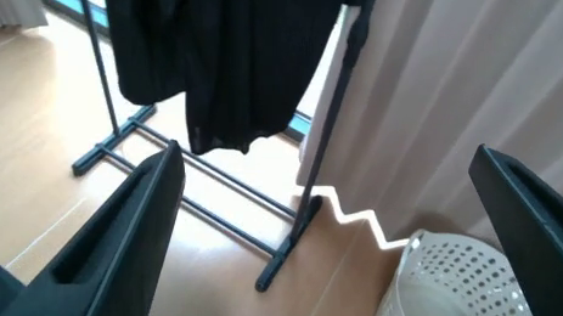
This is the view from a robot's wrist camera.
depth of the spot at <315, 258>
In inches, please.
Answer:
50.7in
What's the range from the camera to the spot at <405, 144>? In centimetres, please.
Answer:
109.4cm
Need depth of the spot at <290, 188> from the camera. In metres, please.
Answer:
1.438m
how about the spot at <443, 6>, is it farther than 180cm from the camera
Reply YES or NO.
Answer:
NO
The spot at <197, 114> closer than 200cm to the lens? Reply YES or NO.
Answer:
YES
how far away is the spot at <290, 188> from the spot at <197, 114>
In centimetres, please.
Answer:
68.4cm
